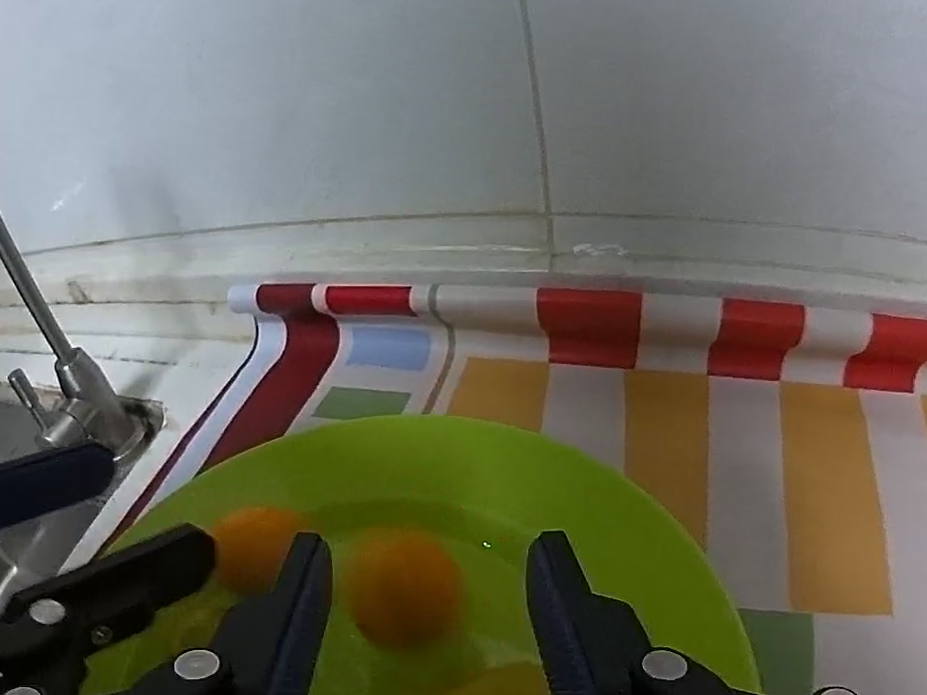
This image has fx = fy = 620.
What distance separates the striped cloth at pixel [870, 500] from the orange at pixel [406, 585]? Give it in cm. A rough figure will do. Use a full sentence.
A string stretched from the striped cloth at pixel [870, 500] to the orange at pixel [406, 585] would measure 17 cm.

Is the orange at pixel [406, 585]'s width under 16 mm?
nope

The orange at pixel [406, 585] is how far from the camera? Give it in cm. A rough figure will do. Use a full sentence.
The distance between the lens and the orange at pixel [406, 585] is 17 cm.

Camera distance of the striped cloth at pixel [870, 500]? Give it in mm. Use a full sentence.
The depth of the striped cloth at pixel [870, 500] is 179 mm.

